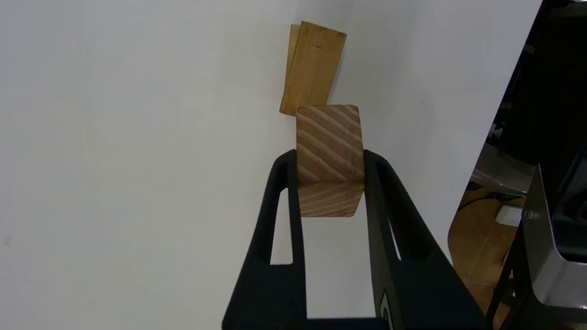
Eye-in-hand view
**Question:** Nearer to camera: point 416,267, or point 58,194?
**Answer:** point 416,267

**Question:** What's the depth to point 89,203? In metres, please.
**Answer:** around 0.299m

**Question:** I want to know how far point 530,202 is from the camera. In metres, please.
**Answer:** around 0.320m

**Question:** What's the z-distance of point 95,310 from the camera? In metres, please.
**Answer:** around 0.349m

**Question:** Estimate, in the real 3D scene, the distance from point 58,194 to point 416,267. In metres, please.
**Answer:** around 0.323m

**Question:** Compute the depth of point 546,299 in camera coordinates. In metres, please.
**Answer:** around 0.296m

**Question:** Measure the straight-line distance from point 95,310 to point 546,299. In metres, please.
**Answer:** around 0.456m

